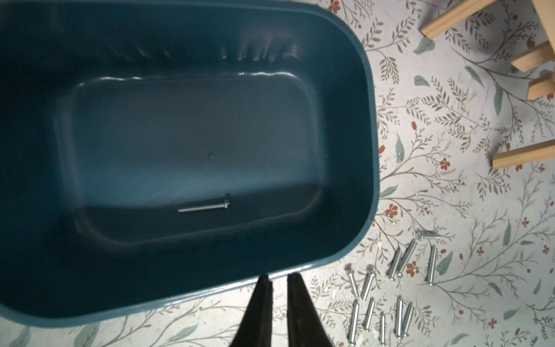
> Which side would I find the screw @ (434, 249) on relative to my fingers, left or right?
Right
> Give me the depth of the screw @ (434, 249).
Roughly 22.9cm
